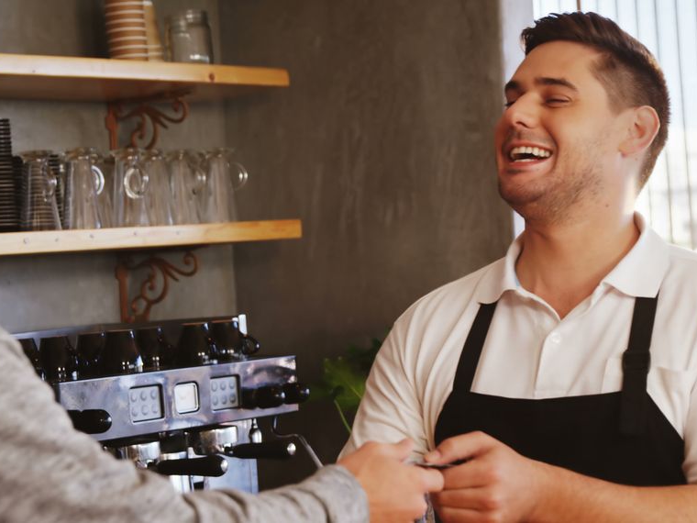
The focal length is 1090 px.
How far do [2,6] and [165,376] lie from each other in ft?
4.10

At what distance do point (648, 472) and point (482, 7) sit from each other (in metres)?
1.60

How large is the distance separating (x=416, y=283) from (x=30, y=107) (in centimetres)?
118

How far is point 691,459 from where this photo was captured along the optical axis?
146 centimetres

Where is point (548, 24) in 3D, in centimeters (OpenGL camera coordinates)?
(33, 39, -179)

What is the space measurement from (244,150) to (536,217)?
190 cm

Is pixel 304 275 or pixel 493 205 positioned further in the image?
pixel 304 275

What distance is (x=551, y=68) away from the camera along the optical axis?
1.74m

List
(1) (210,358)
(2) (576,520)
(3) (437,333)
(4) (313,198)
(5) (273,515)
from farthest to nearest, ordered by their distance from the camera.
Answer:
1. (4) (313,198)
2. (1) (210,358)
3. (3) (437,333)
4. (2) (576,520)
5. (5) (273,515)

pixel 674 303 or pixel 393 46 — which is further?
pixel 393 46

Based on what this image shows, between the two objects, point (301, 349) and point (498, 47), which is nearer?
point (498, 47)

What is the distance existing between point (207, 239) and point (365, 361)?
525mm

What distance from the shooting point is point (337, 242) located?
3224 mm

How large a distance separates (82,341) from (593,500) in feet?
4.72

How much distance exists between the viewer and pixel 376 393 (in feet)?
5.79

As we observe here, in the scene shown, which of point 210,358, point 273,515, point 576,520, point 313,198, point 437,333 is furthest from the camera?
point 313,198

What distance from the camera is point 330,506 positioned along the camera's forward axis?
1.09 meters

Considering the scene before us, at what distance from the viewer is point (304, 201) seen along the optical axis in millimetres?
3321

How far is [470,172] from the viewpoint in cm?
285

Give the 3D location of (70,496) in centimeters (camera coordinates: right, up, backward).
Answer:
(-23, -19, -89)

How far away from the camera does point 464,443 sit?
147cm

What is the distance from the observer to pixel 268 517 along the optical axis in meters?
1.03

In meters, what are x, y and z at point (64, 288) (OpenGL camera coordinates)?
(-0.81, -0.08, -3.11)
